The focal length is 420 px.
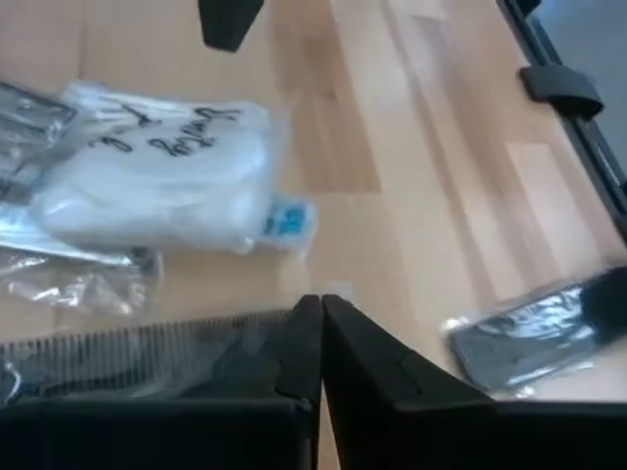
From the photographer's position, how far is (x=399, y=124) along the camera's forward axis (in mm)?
228

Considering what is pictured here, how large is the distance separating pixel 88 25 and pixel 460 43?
22.3 centimetres

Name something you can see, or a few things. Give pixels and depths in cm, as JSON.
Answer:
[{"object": "black comb", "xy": [116, 359], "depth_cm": 13.4}, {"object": "vanity pack", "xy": [160, 183], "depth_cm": 13.0}]

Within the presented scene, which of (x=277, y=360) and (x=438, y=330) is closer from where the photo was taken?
(x=277, y=360)

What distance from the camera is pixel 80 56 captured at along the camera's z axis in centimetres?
18.3

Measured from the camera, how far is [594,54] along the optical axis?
217.9 centimetres

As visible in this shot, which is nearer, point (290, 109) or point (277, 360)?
point (277, 360)

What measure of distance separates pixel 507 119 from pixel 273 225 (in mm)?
177

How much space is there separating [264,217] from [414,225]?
0.086 metres

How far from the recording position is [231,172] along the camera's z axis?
0.449 ft

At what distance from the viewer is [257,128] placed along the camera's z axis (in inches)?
5.97

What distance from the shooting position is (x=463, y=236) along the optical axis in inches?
8.12

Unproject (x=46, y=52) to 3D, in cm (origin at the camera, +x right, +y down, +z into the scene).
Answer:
(-11.7, -8.0, 17.8)

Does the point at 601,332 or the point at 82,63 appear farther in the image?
the point at 601,332

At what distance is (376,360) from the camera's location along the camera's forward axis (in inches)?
2.74

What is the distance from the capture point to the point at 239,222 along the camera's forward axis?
13.2cm

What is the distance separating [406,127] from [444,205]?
4.8 cm

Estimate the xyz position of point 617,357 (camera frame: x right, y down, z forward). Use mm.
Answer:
(141, 57, 203)
